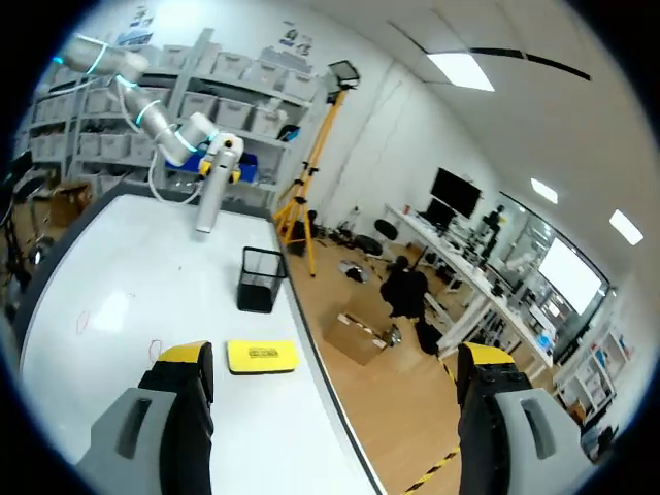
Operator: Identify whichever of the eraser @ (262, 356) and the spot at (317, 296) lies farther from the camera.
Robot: spot at (317, 296)
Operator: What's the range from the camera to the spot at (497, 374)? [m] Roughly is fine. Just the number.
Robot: 0.05
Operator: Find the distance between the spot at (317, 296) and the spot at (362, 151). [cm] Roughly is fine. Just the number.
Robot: 191
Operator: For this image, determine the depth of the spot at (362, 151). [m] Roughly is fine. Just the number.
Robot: 2.56
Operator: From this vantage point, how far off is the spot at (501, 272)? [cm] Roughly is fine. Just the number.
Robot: 242
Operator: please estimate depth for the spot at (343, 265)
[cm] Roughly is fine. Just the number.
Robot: 233
